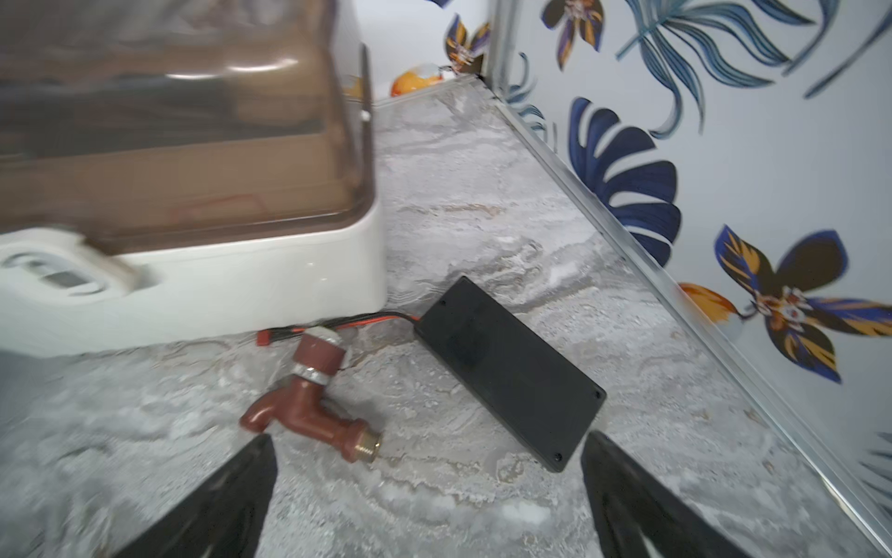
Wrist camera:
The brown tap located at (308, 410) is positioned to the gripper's left.
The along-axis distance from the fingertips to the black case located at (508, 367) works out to 13.0 centimeters.
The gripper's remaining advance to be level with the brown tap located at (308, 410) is 10.5 centimeters.
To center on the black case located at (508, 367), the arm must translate right.
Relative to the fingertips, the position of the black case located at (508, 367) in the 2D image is higher.
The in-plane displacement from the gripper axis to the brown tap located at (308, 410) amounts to 9.5 centimeters to the left and 10.5 centimeters down.
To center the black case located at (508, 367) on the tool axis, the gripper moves 5.9 centimeters to the right and 8.6 centimeters down.
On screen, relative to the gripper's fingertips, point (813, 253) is higher.
